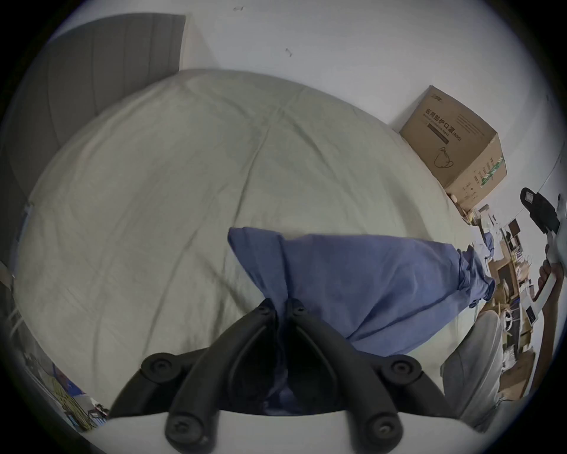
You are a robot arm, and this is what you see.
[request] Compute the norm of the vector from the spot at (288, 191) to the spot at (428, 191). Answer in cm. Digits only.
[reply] 55.3
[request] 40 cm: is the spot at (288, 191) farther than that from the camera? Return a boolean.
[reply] false
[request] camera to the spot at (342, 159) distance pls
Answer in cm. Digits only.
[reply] 30.3
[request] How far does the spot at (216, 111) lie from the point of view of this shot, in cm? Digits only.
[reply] 27.6
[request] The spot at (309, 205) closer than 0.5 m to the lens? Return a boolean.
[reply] true
